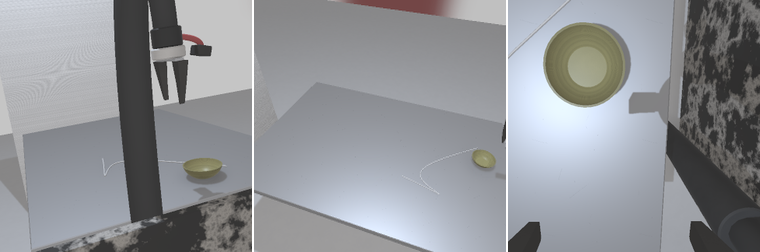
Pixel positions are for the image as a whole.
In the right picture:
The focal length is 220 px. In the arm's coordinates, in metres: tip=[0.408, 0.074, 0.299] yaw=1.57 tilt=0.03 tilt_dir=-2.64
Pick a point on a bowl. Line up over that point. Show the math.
Bowl: pixel (584, 64)
Spot straight below the gripper: (616, 125)
Gap right in the picture ≈ -0.045 m
Gap up in the picture ≈ 0.090 m
Picture right, in the arm's axes = (cos(yaw), sin(yaw)) = (cos(1.57), sin(1.57)) = (0.001, 1.000)
Picture up, in the arm's axes = (-sin(yaw), cos(yaw)) = (-1.000, 0.001)
Move = gap right × picture right + gap up × picture up = -0.045 × (0.001, 1.000) + 0.090 × (-1.000, 0.001) = (-0.090, -0.045) m
Goal = tip + move = (0.408, 0.074) + (-0.090, -0.045) = (0.318, 0.029) m
Distance to move = √((-0.090)² + (-0.045)²) = 0.101 m
Already lined up (within 0.02 m)? 0.101 ≥ 0.02, so no
